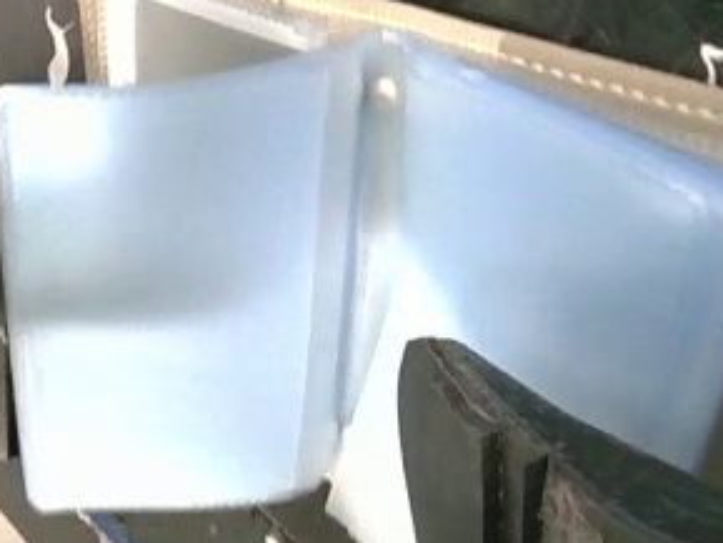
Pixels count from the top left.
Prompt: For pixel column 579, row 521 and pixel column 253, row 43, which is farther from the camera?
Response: pixel column 253, row 43

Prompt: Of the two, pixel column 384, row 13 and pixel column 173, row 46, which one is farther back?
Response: pixel column 173, row 46

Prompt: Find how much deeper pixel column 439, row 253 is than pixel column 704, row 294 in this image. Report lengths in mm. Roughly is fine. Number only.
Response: 34

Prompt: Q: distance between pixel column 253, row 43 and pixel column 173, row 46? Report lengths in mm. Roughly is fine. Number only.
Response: 26

